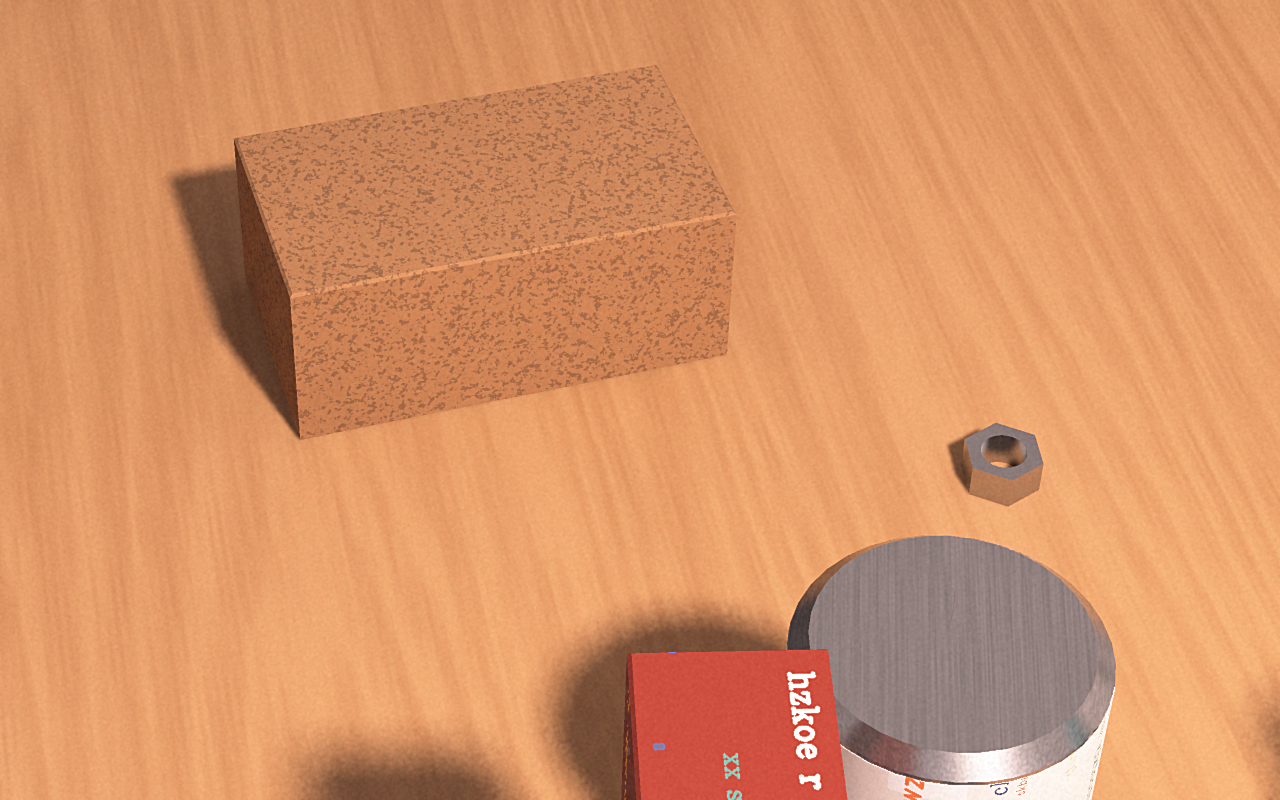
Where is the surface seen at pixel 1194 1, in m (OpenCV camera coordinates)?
(0.180, -0.130, 0.956)

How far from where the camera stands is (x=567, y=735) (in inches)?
28.54

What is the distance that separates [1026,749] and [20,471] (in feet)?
1.074

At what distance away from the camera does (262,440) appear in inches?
31.37

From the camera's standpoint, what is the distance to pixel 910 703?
575 mm

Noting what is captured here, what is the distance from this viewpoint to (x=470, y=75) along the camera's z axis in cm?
91.7

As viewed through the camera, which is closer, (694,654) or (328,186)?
(694,654)

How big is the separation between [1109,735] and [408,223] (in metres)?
0.227

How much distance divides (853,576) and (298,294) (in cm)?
21.8

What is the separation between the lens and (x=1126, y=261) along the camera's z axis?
861 millimetres

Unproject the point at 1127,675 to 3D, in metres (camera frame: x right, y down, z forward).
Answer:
(0.123, 0.070, 0.745)

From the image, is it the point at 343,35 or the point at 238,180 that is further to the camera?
the point at 343,35

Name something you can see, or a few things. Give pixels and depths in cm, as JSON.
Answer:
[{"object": "box", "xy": [483, 248], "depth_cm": 77.6}]

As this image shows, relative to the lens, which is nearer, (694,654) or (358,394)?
(694,654)

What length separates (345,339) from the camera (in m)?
0.777

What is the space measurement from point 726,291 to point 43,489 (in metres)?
0.192

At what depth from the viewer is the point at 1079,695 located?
57.8 centimetres

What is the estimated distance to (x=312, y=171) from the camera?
0.797 metres
